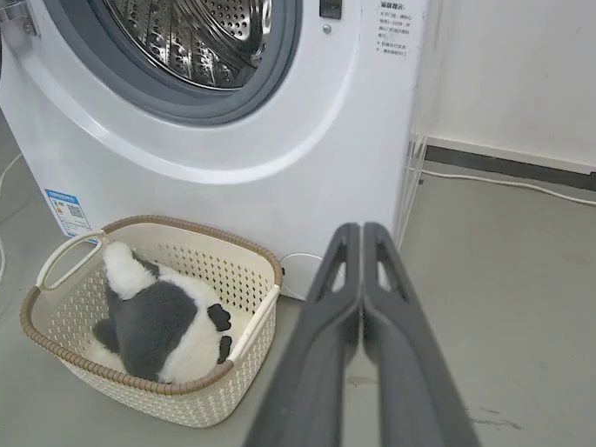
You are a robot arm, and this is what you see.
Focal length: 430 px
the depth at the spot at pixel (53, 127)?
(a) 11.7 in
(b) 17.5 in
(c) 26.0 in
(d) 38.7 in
(c) 26.0 in
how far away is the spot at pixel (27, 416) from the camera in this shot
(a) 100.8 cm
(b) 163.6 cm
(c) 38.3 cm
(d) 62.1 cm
(d) 62.1 cm
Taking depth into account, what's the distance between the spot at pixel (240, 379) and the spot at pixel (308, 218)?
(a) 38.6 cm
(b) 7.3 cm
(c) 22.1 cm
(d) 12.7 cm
(c) 22.1 cm
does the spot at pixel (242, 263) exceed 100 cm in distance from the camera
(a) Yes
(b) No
(b) No
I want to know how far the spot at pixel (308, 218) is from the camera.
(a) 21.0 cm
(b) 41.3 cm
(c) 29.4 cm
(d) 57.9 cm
(d) 57.9 cm
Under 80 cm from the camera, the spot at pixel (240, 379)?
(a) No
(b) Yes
(b) Yes
